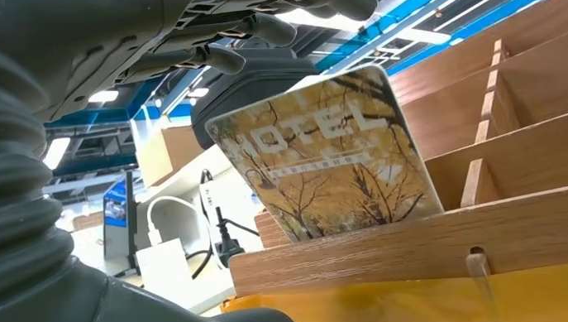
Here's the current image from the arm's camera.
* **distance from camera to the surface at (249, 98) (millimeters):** 692
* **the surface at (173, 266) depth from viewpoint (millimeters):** 415
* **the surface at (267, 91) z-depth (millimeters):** 695
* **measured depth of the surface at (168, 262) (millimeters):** 412
